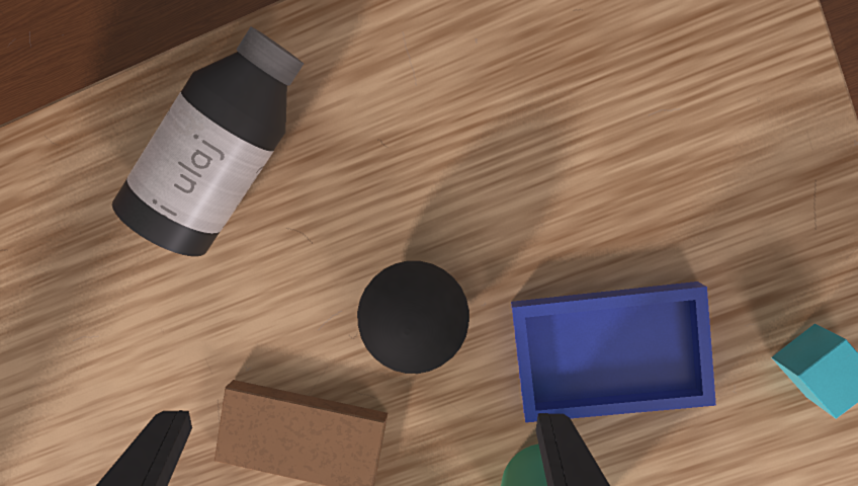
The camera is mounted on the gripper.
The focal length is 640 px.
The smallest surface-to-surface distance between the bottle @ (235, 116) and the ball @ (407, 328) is 8 cm.
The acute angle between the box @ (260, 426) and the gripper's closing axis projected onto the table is 10°.
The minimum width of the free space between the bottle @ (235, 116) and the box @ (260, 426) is 8 cm.
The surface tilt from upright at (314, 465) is 90°.
